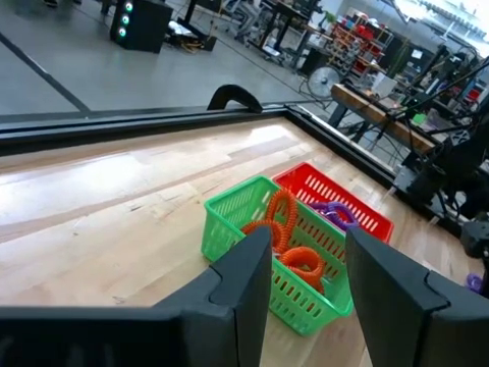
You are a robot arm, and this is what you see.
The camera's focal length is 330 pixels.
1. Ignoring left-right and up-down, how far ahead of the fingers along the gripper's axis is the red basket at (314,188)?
33.9 cm.
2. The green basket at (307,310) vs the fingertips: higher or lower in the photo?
In the photo, the green basket at (307,310) appears lower than the fingertips.
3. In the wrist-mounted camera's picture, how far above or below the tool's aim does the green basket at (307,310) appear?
Go 13.2 cm down.
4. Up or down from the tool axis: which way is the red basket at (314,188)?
In the gripper frame, the vertical direction toward the red basket at (314,188) is down.
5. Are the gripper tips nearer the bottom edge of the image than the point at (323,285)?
No.
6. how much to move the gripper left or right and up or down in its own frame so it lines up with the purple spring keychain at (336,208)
Go 5.3 cm to the right and 11.2 cm down.
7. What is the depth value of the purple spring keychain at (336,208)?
41.7 cm.
